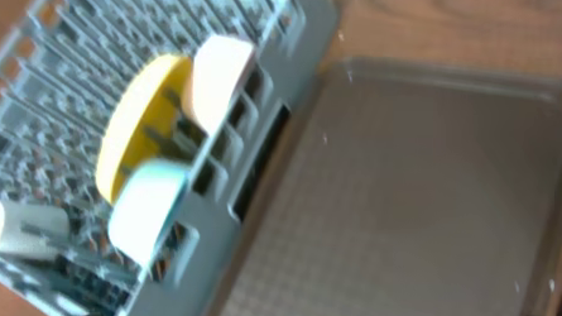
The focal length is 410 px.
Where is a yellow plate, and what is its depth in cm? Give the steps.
Location: (144, 115)
Endpoints: (105, 199), (176, 56)
Size in the image = √((176 - 105)² + (199 - 56)²) = 160 px
Actual size ≈ 16.0 cm
Distance from the camera = focal length × actual size / size in the image = 410 × 16.0 / 160 = 41.0 cm
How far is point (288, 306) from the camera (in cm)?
41.9
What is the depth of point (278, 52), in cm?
46.0
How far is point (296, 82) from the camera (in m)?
0.499
